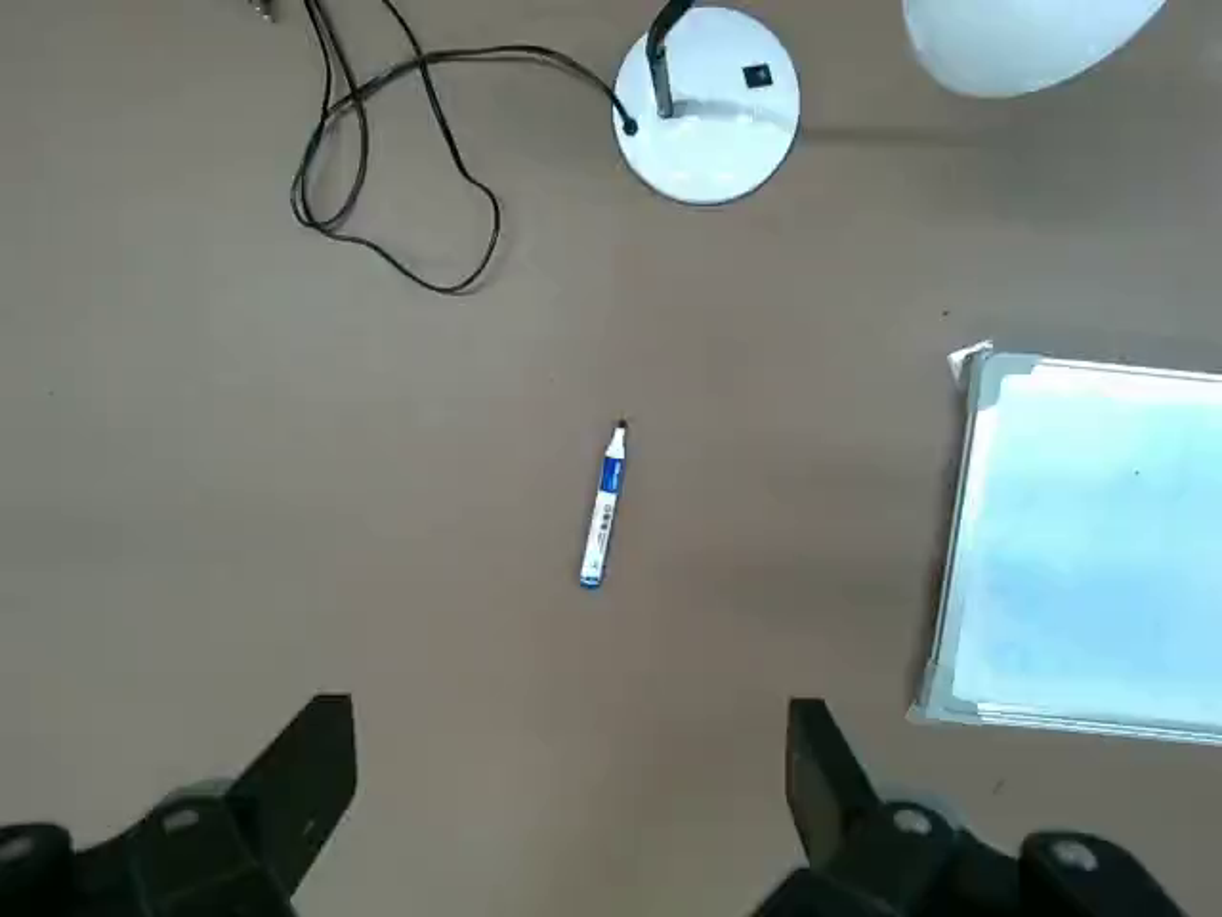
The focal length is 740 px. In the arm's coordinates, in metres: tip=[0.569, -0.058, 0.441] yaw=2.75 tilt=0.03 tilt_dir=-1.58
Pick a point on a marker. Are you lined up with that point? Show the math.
Marker: at (602, 505)
Going straight down, the gripper lands at: (620, 480)
Error right in the picture ~ -0.014 m
Error up in the picture ~ -0.019 m
Picture right, in the arm's axes = (cos(yaw), sin(yaw)) = (cos(2.75), sin(2.75)) = (-0.924, 0.382)
Picture up, in the arm's axes = (-sin(yaw), cos(yaw)) = (-0.382, -0.924)
Move = error right * picture right + error up * picture up = -0.014 * (-0.924, 0.382) + (-0.019) * (-0.382, -0.924) = (0.020, 0.012) m
New position = tip + move = (0.569, -0.058) + (0.020, 0.012) = (0.589, -0.046) m
Length of the move = sqrt(0.020**2 + 0.012**2) = 0.023 m
Lined up (within 0.02 m)? 0.023 >= 0.02, so no
